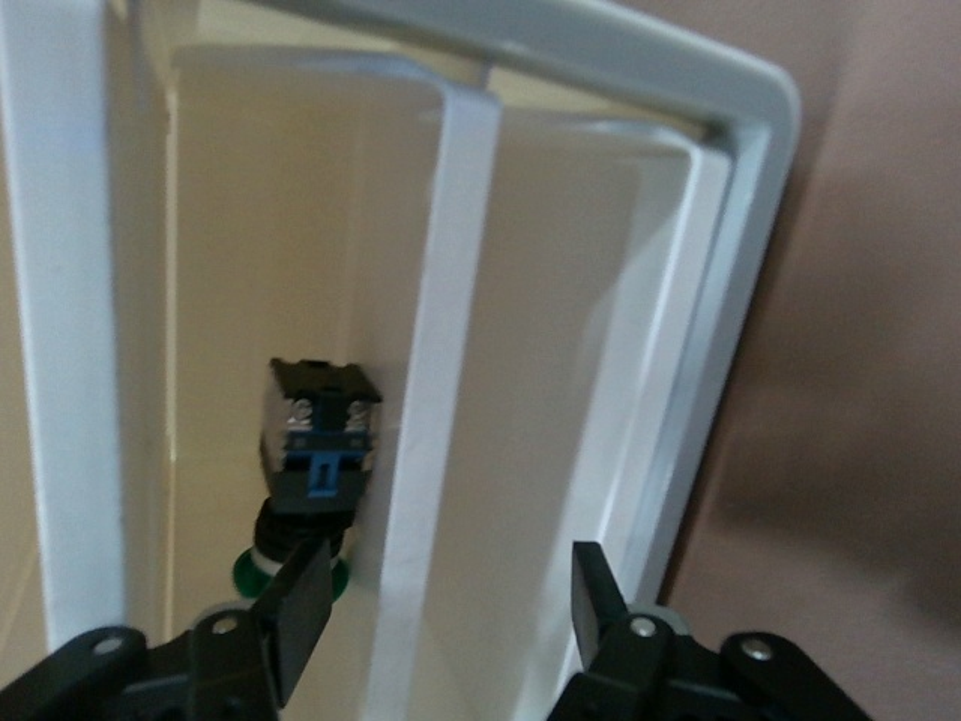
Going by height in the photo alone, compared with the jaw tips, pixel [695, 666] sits lower.
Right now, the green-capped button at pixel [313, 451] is 5.6 centimeters from the gripper tips.
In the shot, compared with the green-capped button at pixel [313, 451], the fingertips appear lower.
